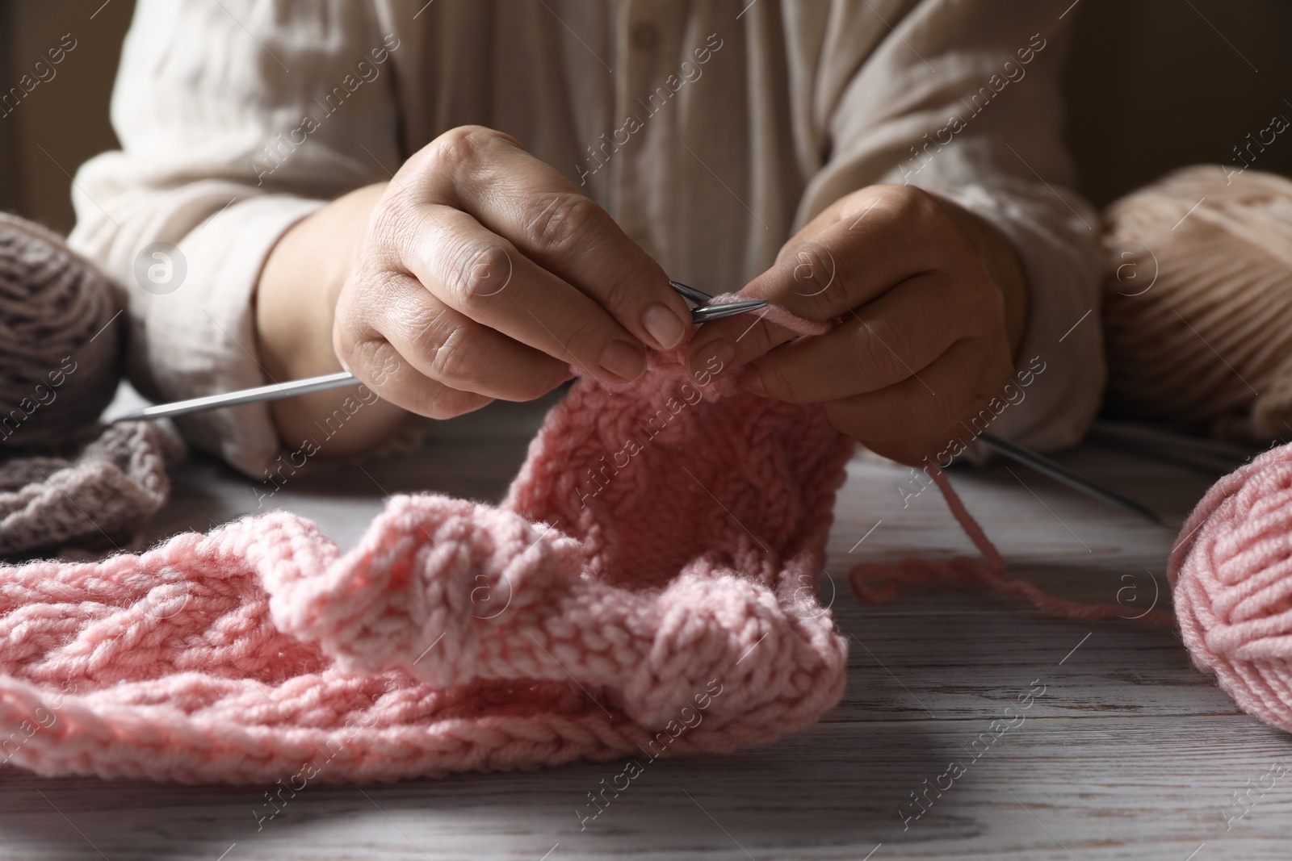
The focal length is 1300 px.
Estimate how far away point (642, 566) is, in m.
0.534
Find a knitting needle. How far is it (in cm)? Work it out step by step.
Location: (350, 380)
Edge pixels: (113, 421), (764, 303)
Span in the image = √((764 − 113)² + (421 − 303)²) = 662 px
True span ≈ 29.0 cm
Depth = focal length × true span ÷ span in the image = 1300 × 29.0 ÷ 662 = 56.9 cm
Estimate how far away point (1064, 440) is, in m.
0.760
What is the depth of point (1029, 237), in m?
0.726
